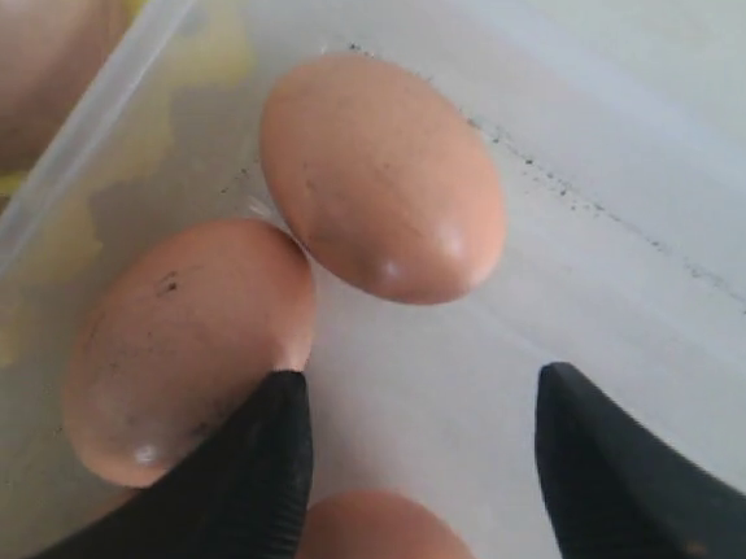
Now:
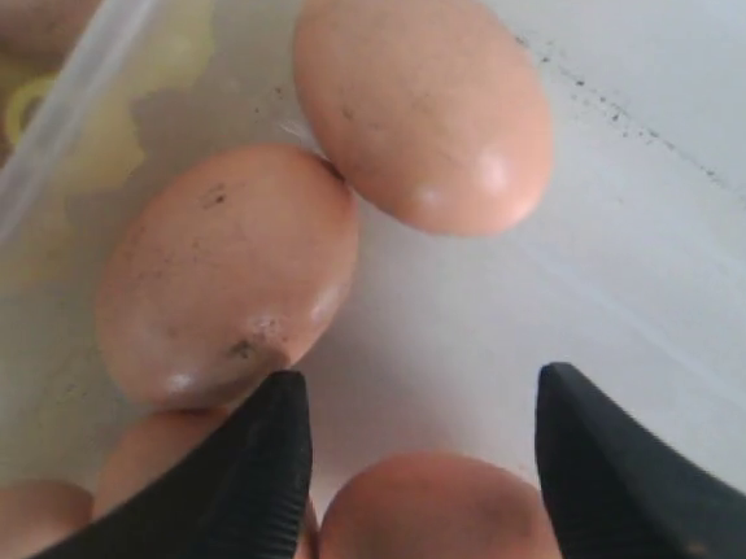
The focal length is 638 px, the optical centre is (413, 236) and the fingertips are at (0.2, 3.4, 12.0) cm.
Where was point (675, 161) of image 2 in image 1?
[621, 232]
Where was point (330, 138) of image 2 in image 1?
[293, 210]
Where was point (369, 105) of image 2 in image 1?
[333, 177]
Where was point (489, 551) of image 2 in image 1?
out of view
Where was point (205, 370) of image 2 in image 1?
[169, 449]
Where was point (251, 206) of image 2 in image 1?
[218, 279]
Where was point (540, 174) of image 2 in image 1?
[496, 243]
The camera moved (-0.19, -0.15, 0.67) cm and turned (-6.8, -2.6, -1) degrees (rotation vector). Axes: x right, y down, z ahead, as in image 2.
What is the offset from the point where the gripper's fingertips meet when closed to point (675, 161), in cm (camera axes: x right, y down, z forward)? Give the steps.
Match in image 1: (621, 232)
Lens distortion: small
Corrected for the turn = (621, 232) rotated by (6.8, 2.6, 1) degrees = (656, 159)
Shift in x = 656 - 675 = -19 px
Pixels from centre = 656 - 413 = 243 px
Depth = (focal length * move right - pixels from centre * move ahead) / shift = (638 * (-0.19) - 243 * 0.67) / (-19) = (-121.22 - 162.81) / (-19) = -284.03 / (-19) = 14.9 cm
Right of the camera = (x - centre x) * depth / focal length = (675 - 413) * 14.9 / 638 = 6.1 cm
Down from the camera = (y - centre y) * depth / focal length = (161 - 236) * 14.9 / 638 = -1.8 cm
Offset = (right, down, depth) - fingertips = (6.1, -1.8, 14.9) - (0.2, 3.4, 12.0) = (5.9, -5.2, 2.9) cm
Would the fingertips close on that exact spot? no
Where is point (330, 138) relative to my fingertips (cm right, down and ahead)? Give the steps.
Match in image 1: (293, 210)
Lens distortion: small
Corrected for the turn = (293, 210) rotated by (6.8, 2.6, 1) degrees = (323, 132)
Shift in x = 323 - 330 = -7 px, too small to triangulate
Depth by eye ≈ 11.7 cm
Right of the camera = (x - centre x) * depth / focal length = (330 - 413) * 11.7 / 638 = -1.5 cm
Down from the camera = (y - centre y) * depth / focal length = (138 - 236) * 11.7 / 638 = -1.8 cm
Offset = (right, down, depth) - fingertips = (-1.5, -1.8, 11.7) - (0.2, 3.4, 12.0) = (-1.7, -5.2, -0.3) cm
Would the fingertips close on that exact spot? no
